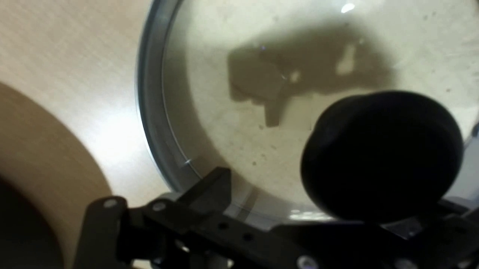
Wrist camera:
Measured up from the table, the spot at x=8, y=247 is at three centimetres.
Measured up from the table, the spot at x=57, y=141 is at zero centimetres.
